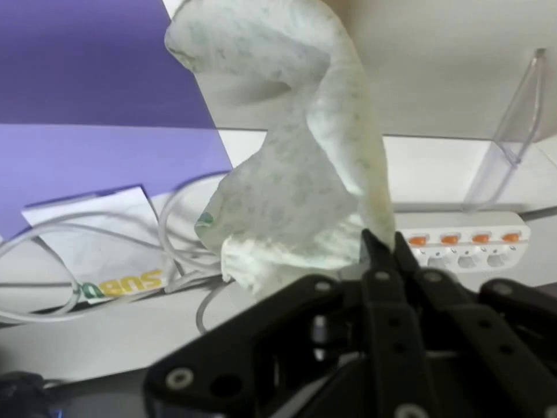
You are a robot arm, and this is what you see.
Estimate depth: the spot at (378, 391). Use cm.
7.3 cm.
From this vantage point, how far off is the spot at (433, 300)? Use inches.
4.5 in.
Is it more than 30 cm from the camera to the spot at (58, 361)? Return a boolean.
True
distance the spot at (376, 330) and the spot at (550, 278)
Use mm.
691 mm.
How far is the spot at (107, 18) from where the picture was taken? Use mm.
357 mm.
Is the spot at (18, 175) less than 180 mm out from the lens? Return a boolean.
False
